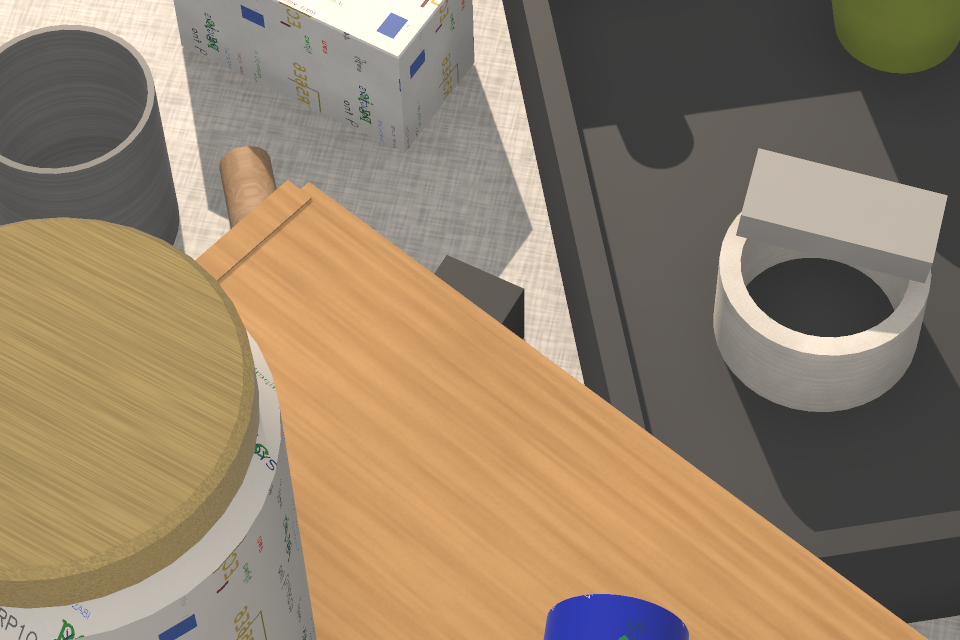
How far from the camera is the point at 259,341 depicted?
66.2 centimetres

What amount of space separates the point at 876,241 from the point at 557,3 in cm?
25.0

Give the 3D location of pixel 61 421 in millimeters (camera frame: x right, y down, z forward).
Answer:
(-80, 19, 494)

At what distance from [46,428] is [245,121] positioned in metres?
0.800

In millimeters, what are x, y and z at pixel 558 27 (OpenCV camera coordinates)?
(40, -148, 1309)

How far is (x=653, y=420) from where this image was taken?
1182mm

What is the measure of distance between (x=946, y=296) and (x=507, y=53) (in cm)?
25.5

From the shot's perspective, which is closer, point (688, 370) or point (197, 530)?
point (197, 530)

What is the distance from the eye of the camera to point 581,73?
4.242ft

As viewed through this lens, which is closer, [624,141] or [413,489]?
[413,489]

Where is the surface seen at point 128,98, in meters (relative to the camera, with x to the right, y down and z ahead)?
(-0.165, -0.104, 1.222)

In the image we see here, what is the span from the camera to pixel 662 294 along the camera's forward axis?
1219mm

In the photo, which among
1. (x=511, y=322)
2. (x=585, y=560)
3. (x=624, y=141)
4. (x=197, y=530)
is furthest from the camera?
(x=624, y=141)

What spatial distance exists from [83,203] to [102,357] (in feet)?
2.217

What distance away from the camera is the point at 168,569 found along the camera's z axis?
494 mm

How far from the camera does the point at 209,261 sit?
2.214 feet

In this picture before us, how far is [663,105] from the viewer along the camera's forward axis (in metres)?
1.281

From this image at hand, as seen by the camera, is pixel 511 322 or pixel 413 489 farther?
pixel 511 322

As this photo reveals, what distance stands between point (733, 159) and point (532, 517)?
2.138 feet

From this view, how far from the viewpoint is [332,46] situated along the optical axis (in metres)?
1.233

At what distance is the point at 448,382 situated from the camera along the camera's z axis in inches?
25.74

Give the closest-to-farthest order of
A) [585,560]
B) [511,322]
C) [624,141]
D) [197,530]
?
1. [197,530]
2. [585,560]
3. [511,322]
4. [624,141]

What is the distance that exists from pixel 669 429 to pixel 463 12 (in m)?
0.233
